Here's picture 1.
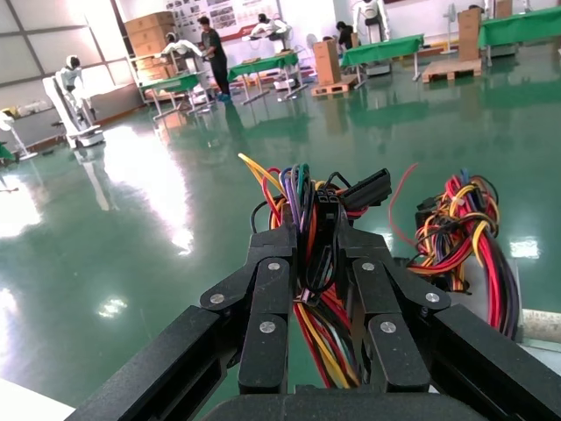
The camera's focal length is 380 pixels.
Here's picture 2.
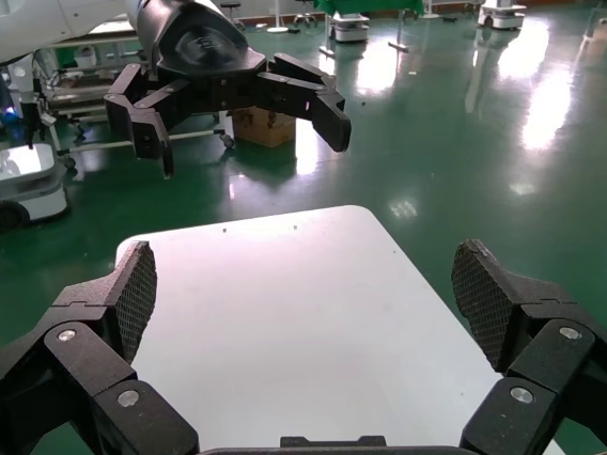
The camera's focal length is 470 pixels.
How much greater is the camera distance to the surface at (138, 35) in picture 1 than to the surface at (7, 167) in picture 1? 2.4 meters
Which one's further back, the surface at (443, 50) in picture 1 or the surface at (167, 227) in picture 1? the surface at (443, 50) in picture 1
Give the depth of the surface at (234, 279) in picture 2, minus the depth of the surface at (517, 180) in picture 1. -1.8 meters
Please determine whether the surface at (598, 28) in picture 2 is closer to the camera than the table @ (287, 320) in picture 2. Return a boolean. false
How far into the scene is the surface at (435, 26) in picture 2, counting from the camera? 7.4 meters
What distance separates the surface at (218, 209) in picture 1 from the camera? 3.3 meters
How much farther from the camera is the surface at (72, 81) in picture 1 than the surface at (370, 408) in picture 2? 6.7 meters
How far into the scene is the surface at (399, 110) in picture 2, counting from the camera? 4.0 meters
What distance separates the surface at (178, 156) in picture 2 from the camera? 3.2 meters
